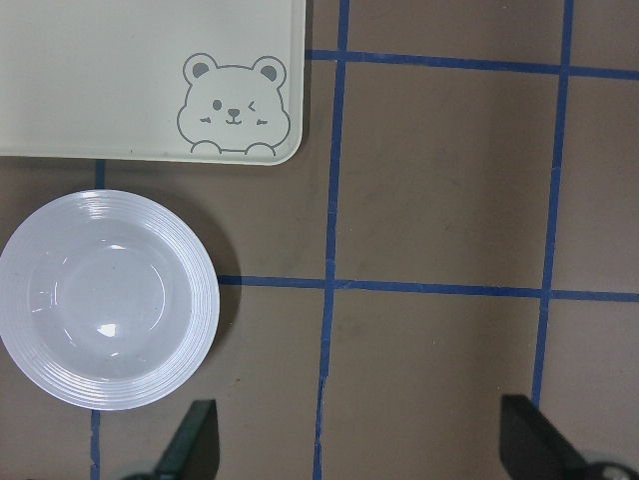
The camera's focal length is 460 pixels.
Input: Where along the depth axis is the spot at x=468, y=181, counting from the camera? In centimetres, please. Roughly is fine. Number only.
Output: 49
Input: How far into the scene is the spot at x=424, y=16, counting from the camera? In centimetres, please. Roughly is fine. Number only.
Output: 48
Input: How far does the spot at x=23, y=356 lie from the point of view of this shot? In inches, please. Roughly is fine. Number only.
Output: 18
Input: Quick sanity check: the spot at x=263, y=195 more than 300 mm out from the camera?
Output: Yes.
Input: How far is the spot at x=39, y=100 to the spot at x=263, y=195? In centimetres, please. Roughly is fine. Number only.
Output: 24
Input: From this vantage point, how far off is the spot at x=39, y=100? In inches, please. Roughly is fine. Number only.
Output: 18
